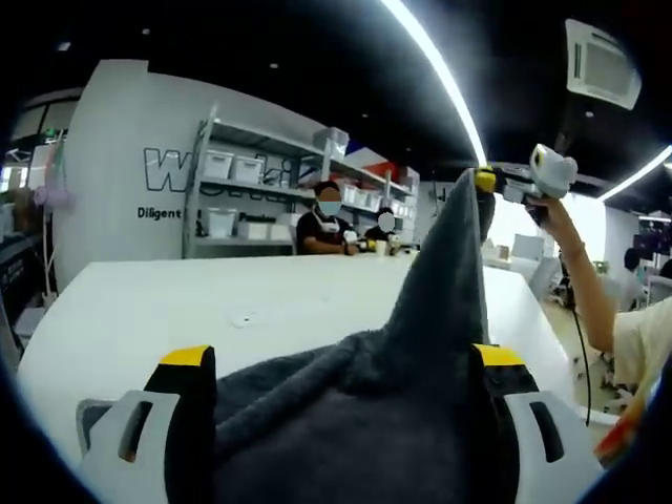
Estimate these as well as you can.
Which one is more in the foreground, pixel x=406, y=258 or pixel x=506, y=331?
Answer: pixel x=506, y=331
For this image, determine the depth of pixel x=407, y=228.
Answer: around 518cm
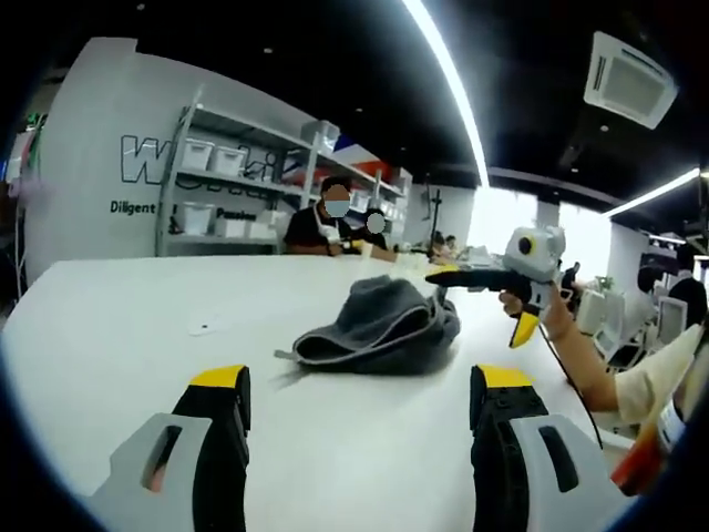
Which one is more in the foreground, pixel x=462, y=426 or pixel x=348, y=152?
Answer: pixel x=462, y=426
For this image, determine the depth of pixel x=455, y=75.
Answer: around 151cm
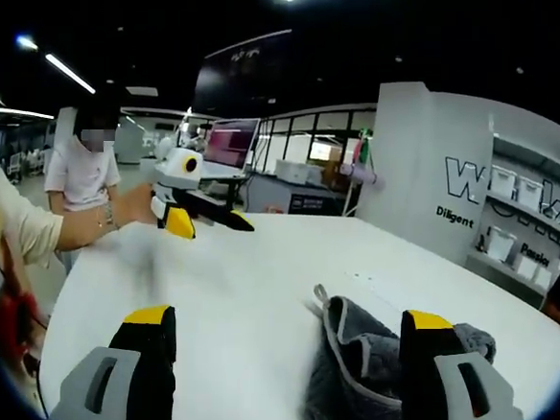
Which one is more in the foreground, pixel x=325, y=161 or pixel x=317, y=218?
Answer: pixel x=317, y=218
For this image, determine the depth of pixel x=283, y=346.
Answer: around 21cm
